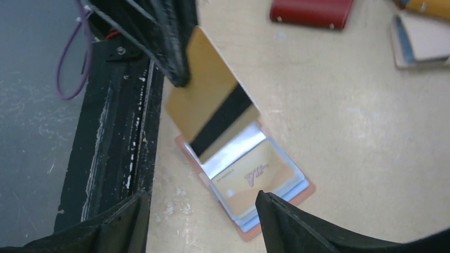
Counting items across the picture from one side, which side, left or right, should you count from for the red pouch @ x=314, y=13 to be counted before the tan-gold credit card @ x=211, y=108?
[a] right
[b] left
a

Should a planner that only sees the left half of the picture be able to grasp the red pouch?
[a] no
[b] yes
a

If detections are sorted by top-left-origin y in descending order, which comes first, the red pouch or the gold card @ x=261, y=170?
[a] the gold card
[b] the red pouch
a

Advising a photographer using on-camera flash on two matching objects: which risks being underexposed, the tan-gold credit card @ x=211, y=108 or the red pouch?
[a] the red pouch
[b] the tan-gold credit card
a

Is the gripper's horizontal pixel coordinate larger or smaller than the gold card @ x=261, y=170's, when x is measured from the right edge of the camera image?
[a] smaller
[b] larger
b

